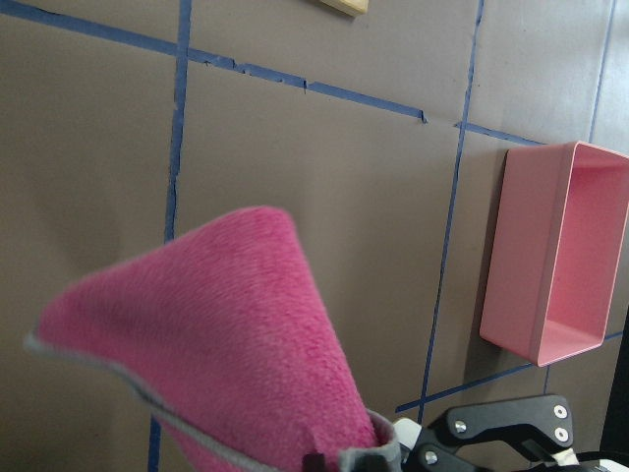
Q: Report the point-to-point distance between the point at (414, 85) and the point at (537, 356).
A. 189 cm
B. 20 cm
C. 42 cm
D. 89 cm
A: C
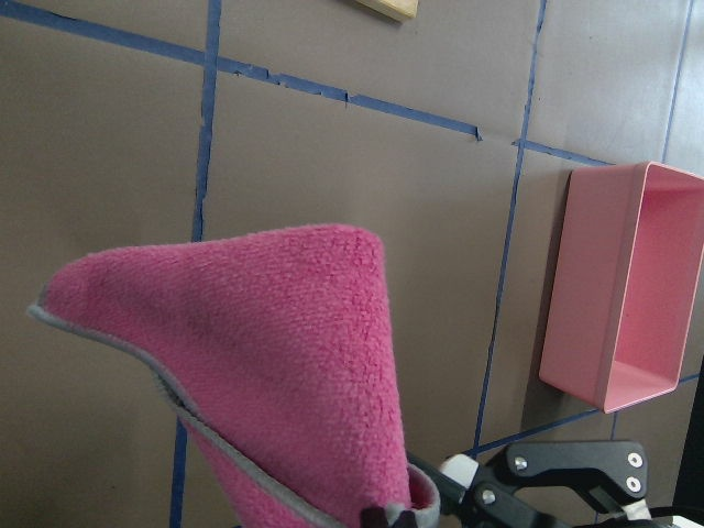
Q: Report the point-to-point distance between the point at (645, 428) and the point at (383, 347).
A. 104 cm
B. 52 cm
C. 211 cm
D. 425 cm
A: A
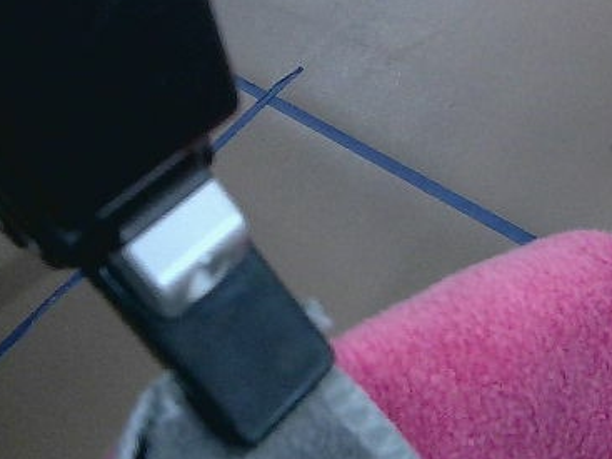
Q: Report the point-to-point distance between the point at (109, 413) and the point at (357, 182).
A. 22 cm
B. 32 cm
A: A
